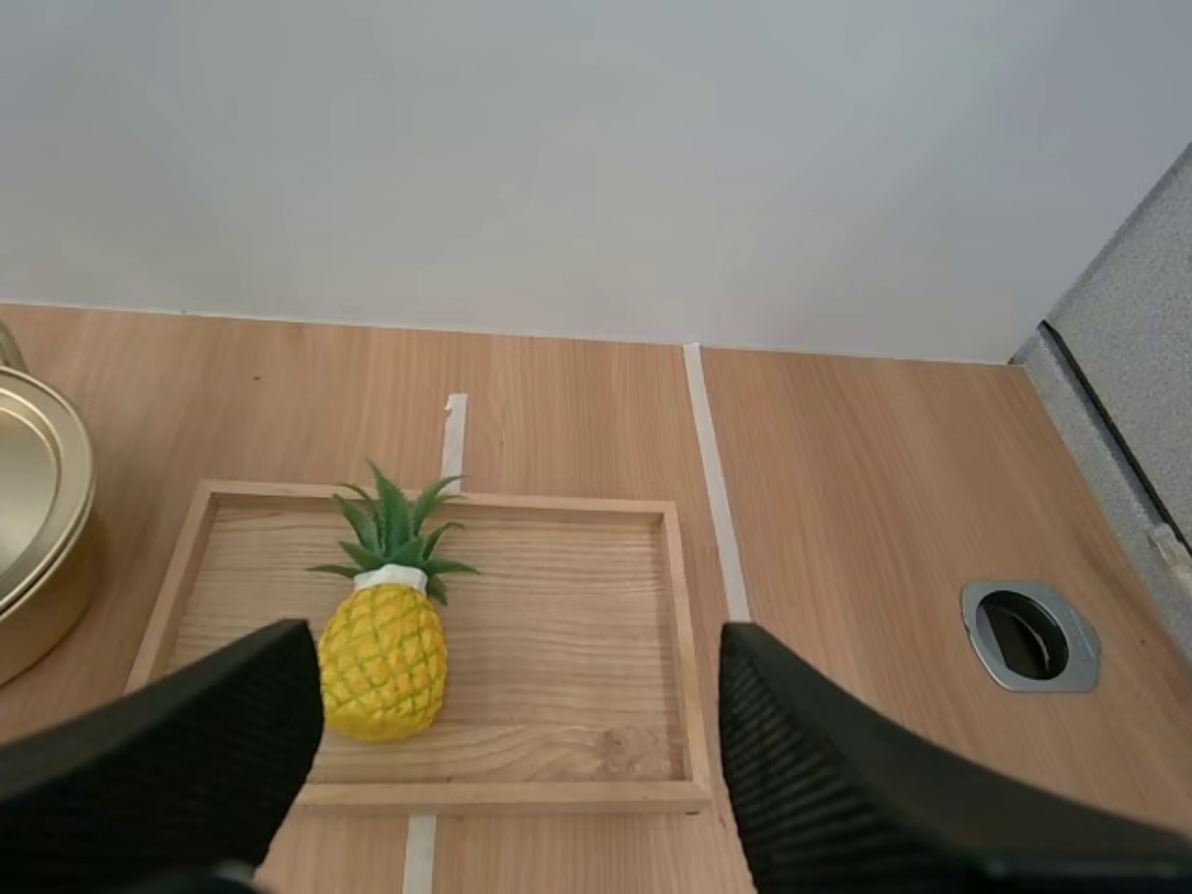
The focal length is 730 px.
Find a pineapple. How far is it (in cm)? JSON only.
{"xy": [382, 650], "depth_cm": 29.7}
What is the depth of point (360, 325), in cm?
49.3
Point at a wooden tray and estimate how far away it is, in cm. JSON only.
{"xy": [572, 712], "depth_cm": 35.0}
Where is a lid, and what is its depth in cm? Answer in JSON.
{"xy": [47, 466], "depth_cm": 32.4}
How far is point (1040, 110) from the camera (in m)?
0.397
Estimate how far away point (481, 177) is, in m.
0.409
